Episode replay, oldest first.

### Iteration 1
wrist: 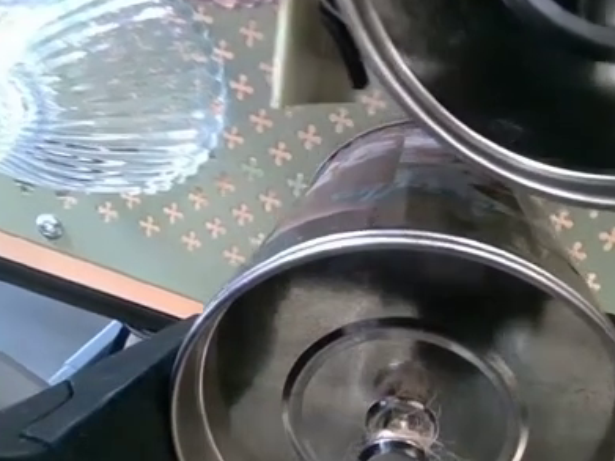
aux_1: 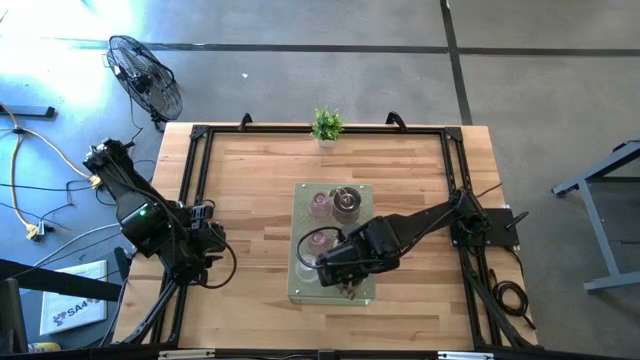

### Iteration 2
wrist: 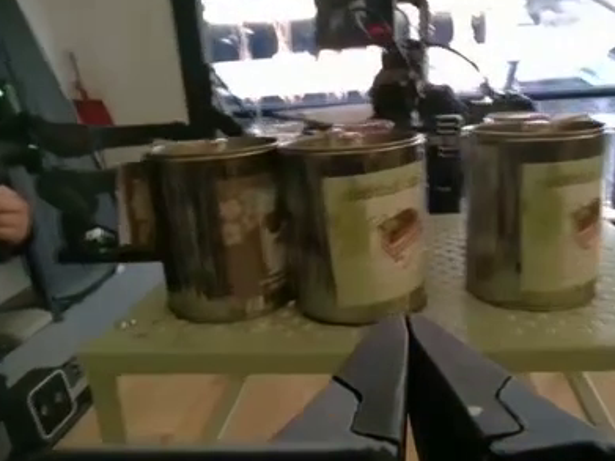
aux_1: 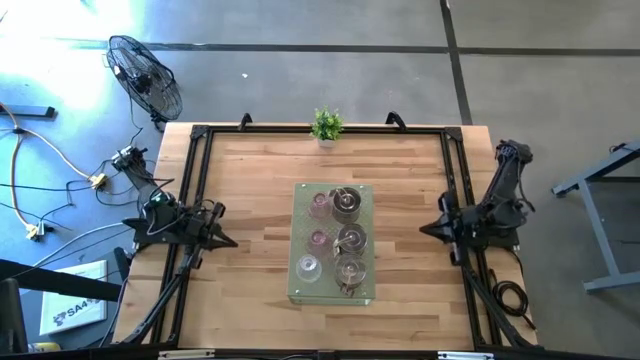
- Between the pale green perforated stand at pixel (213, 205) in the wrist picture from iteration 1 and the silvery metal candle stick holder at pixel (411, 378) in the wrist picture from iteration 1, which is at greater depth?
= pale green perforated stand
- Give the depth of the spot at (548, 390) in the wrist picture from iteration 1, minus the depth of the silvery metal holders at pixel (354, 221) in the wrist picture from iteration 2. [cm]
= -17.5
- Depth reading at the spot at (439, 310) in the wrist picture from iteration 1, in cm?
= 7.4
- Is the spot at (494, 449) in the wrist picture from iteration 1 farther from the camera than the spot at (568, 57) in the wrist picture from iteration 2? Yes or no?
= no
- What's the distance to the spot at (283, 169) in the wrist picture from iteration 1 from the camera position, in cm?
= 16.6
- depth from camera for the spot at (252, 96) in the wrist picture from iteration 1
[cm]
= 16.1
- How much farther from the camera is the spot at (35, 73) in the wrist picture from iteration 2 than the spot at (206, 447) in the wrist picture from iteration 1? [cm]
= 273.6
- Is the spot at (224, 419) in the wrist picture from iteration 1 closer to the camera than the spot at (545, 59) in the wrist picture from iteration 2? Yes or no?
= yes
